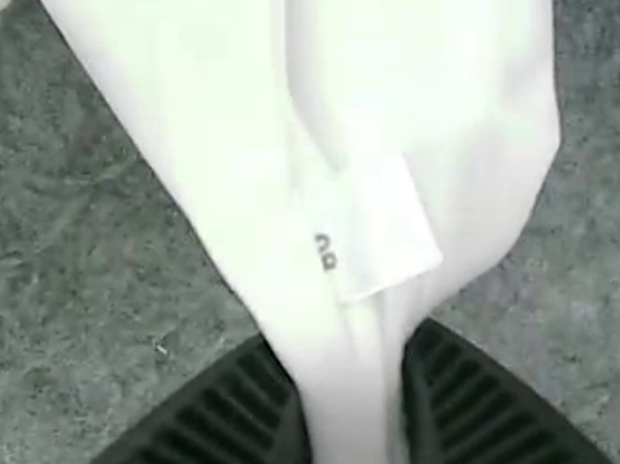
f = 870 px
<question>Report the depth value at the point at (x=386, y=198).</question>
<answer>Around 0.123 meters</answer>
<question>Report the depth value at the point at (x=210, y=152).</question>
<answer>Around 0.130 meters</answer>
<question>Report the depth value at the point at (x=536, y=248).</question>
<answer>Around 0.245 meters</answer>
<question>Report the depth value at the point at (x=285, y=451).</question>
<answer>Around 0.104 meters</answer>
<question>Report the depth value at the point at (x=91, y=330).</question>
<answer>Around 0.257 meters</answer>
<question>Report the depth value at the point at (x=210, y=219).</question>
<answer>Around 0.129 meters</answer>
